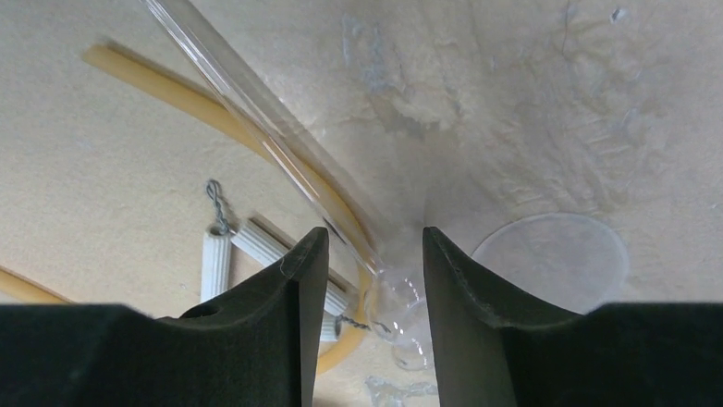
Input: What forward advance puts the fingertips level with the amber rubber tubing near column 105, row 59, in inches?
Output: 1.2
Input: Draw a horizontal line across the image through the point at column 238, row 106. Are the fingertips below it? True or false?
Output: True.
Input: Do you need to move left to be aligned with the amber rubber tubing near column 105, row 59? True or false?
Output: True.
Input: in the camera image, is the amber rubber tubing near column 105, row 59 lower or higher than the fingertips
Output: Higher.
